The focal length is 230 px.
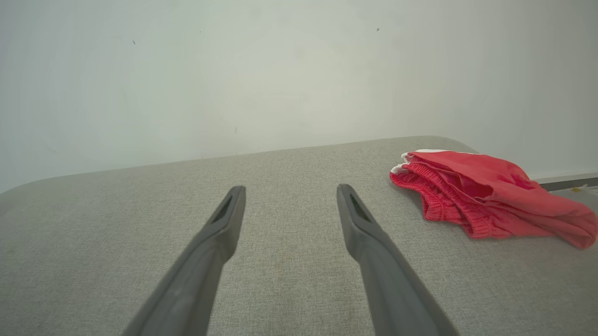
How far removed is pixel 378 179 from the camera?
1.098ft

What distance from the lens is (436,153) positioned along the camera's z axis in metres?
0.303

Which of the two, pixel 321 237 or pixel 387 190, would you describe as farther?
pixel 387 190

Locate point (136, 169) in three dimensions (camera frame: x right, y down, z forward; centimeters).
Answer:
(-34.4, -3.4, 47.2)

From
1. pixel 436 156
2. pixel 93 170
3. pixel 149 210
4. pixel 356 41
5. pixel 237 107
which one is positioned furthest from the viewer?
pixel 93 170

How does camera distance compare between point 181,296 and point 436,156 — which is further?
point 436,156

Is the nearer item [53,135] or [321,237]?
[321,237]

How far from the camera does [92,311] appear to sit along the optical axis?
20.6 centimetres

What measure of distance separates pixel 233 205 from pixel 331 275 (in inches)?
5.97

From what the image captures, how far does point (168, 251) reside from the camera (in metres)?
0.255

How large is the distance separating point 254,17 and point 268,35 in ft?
0.151

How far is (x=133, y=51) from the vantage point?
0.534 m

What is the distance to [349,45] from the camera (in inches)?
21.19

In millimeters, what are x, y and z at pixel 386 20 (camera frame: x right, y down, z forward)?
(199, -379, 514)

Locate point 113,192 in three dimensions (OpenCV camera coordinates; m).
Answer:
(-0.316, 0.011, 0.378)

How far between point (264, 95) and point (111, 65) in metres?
0.386

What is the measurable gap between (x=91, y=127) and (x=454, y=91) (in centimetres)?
100.1

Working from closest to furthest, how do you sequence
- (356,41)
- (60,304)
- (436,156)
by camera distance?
(60,304) < (436,156) < (356,41)

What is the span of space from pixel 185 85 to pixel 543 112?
3.254ft

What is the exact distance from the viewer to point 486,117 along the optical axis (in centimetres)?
62.7

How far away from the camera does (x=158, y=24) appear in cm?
50.9

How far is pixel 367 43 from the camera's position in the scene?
0.536 m

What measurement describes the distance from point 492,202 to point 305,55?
0.500 meters
